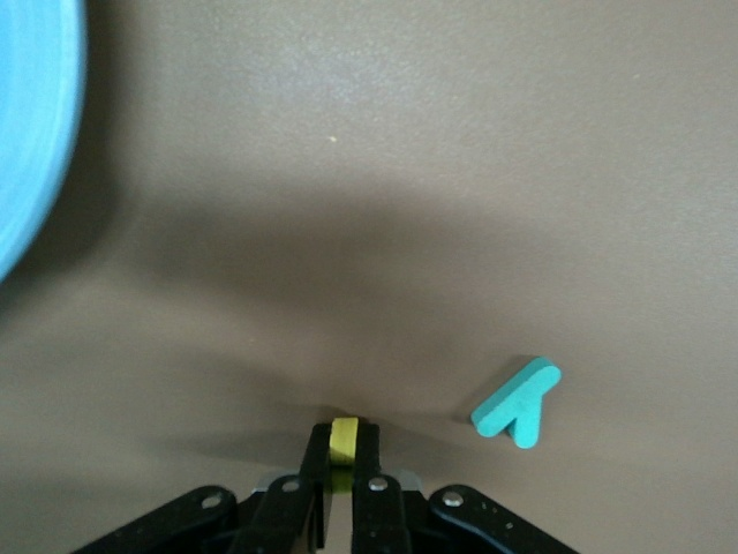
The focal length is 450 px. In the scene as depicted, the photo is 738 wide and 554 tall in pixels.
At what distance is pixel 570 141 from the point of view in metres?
0.135

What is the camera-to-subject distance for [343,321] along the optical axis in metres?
0.144

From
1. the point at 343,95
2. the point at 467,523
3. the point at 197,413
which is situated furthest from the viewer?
the point at 197,413

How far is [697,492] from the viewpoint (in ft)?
0.582

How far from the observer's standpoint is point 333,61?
12.3 centimetres

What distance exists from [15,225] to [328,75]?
8.8 centimetres

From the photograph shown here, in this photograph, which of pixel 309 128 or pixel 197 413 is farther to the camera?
pixel 197 413

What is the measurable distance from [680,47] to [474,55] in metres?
0.062

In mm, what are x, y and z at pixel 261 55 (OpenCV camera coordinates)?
(-30, -62, 121)

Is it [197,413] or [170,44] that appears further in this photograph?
[197,413]

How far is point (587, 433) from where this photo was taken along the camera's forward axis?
0.541 feet

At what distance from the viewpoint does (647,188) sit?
0.463 ft

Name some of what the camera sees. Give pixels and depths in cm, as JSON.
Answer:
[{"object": "blue plate", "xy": [29, 139], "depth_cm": 11.0}, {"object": "small yellow letter", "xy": [345, 439], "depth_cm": 14.6}]

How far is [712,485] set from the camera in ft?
0.581

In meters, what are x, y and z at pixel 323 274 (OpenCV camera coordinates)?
(-0.015, -0.003, 0.139)

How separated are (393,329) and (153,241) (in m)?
0.078

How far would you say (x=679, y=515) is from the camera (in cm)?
18.0

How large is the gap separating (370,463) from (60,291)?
106 millimetres
